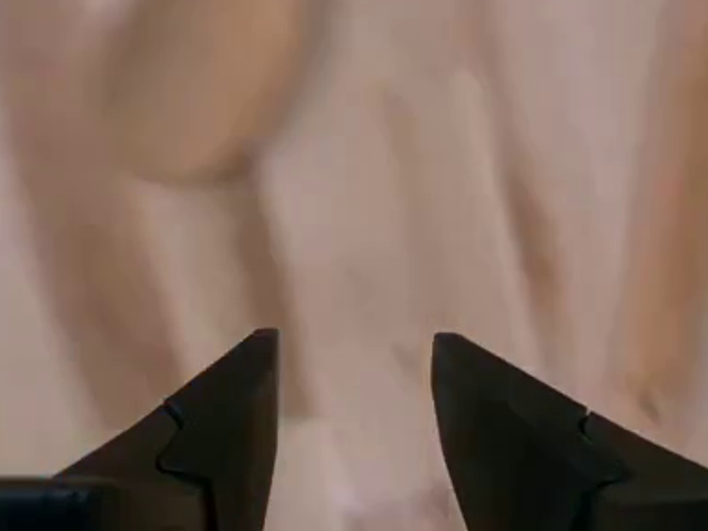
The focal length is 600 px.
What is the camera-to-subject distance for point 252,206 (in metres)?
0.215

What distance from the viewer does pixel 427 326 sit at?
22.8 cm

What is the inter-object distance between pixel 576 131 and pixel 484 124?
0.037 m

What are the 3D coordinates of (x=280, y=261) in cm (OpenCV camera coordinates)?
(-2.7, -0.1, 21.8)

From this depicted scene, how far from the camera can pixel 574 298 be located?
0.781 ft

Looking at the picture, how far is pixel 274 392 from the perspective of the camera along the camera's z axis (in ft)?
0.309

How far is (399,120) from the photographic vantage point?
223mm

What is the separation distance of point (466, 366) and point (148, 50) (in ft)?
0.547

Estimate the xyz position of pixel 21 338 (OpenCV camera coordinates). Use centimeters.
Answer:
(-11.9, 2.6, 20.2)

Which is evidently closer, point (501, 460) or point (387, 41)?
point (501, 460)

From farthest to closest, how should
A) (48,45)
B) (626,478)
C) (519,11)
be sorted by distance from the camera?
(519,11)
(48,45)
(626,478)

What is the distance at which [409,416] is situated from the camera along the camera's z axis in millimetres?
229

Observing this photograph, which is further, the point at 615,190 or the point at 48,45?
the point at 615,190

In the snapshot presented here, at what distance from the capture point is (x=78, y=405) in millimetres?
207

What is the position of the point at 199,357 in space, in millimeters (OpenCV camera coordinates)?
(-57, 34, 214)

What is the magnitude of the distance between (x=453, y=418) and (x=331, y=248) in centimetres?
13.2

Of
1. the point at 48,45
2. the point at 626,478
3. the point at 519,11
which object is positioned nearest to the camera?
the point at 626,478

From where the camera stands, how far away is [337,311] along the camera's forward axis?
0.222 meters

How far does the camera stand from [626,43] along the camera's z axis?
237mm

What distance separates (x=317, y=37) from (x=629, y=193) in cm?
13.5

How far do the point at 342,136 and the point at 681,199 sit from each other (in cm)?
13.6
